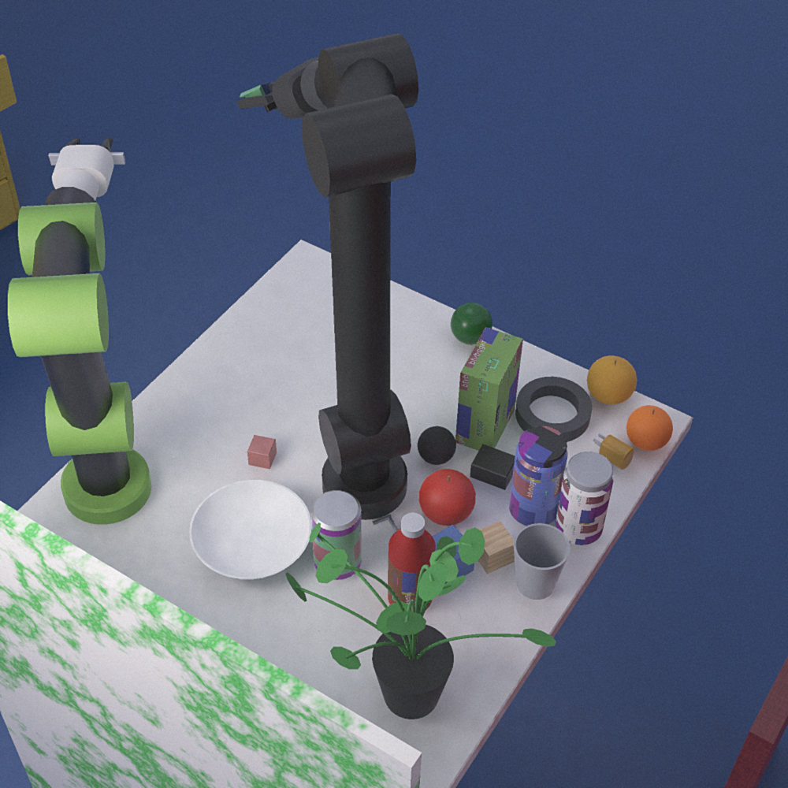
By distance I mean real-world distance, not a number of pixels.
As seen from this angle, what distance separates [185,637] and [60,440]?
16.06 inches

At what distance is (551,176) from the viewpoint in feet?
11.686

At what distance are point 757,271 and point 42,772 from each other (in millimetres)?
2087

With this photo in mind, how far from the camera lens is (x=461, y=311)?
2.074 m

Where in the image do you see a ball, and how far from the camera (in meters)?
(470,322), 2.064 meters

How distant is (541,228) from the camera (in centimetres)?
341.9

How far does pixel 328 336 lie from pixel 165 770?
2.332 ft

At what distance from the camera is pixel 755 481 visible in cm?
287.7

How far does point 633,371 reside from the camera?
199.9 centimetres

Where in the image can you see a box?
(488, 389)

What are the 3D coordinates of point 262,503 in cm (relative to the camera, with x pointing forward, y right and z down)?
(187.8, -18.7, 15.4)

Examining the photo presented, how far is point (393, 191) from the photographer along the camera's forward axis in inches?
138.18

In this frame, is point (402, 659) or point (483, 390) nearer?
point (402, 659)

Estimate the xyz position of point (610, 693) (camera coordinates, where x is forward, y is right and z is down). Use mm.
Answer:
(2530, 412, 569)

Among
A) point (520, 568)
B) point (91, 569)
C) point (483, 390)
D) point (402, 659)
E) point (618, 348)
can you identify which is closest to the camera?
point (91, 569)

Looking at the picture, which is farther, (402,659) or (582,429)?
(582,429)

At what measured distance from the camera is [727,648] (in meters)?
2.598

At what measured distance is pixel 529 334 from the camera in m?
3.164

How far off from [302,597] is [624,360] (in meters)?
0.664
